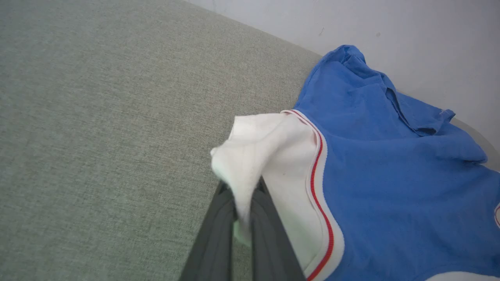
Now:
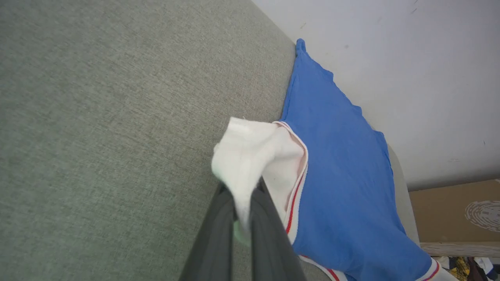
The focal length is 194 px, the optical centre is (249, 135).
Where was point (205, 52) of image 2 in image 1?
[228, 110]
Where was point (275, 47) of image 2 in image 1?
[300, 70]
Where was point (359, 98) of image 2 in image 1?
[411, 83]
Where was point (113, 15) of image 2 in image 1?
[131, 110]
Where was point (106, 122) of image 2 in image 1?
[145, 230]
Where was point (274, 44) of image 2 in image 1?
[297, 67]
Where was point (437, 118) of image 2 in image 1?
out of view
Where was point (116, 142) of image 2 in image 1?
[160, 250]
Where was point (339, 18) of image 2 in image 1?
[358, 10]
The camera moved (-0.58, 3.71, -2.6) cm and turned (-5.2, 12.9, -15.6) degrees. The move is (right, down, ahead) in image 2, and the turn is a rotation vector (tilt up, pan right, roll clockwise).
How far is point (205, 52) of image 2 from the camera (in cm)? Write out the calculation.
Same point in image 1: (228, 110)
Lens distortion: small
With the camera's turn undone = (228, 110) rotated by (5.2, -12.9, 15.6) degrees = (192, 79)
Disparity in y = 79 - 52 = 27 px
Pixels from centre = 79 - 135 = -56 px
Depth = (focal length * move down - pixels from centre * move ahead) / disparity = (194 * 3.71 - (-56) * (-2.6)) / 27 = (719.74 - 145.6) / 27 = 574.14 / 27 = 21.3 cm
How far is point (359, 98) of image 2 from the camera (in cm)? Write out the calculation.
Same point in image 1: (411, 83)
Lens distortion: too large to triangulate
Depth by eye ≈ 64.0 cm
